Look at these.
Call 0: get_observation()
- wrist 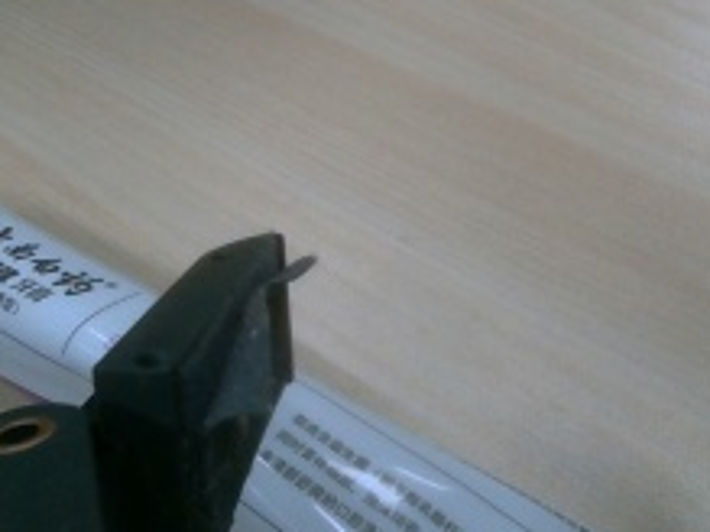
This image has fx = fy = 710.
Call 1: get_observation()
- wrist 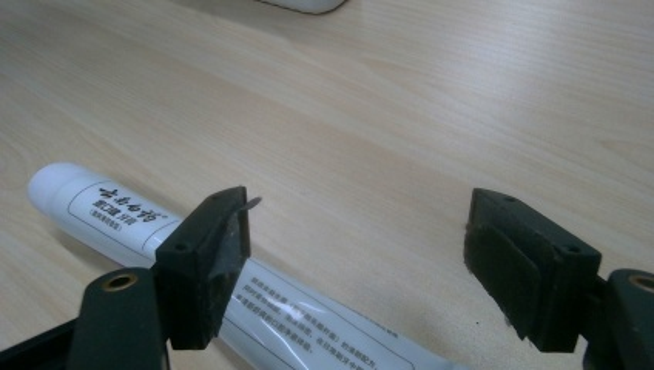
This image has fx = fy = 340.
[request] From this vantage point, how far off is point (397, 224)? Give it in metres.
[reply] ~0.161 meters
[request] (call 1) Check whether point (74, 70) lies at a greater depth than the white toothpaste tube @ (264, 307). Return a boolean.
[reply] true
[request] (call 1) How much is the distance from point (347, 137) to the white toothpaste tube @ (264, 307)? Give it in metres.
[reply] ~0.111 meters
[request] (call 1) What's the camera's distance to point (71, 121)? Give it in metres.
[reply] ~0.221 meters
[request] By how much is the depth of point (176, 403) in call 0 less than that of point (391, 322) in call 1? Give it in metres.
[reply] 0.070 meters
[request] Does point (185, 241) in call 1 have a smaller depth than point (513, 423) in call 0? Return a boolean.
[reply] true
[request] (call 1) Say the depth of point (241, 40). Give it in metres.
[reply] ~0.260 meters
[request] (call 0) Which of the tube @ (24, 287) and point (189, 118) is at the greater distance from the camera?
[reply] point (189, 118)
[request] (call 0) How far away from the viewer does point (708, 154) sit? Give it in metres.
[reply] ~0.170 meters
